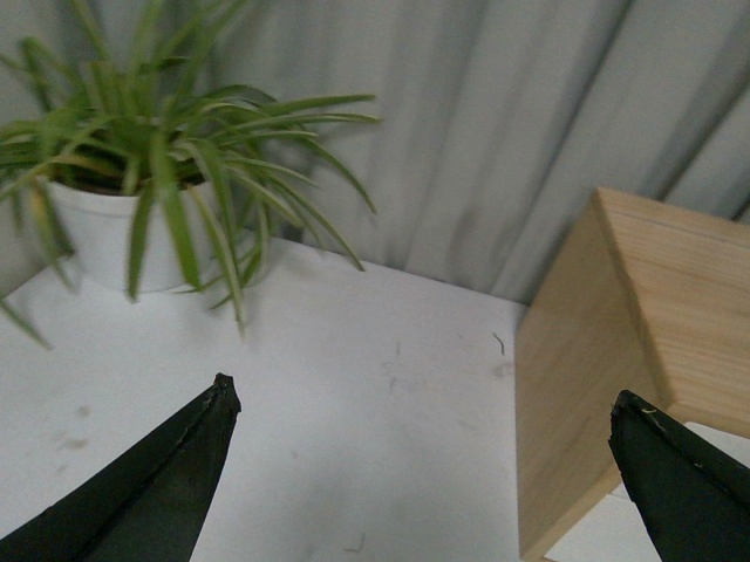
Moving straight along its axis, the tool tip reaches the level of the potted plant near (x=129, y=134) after 37.2 cm.
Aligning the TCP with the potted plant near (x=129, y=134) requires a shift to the left.
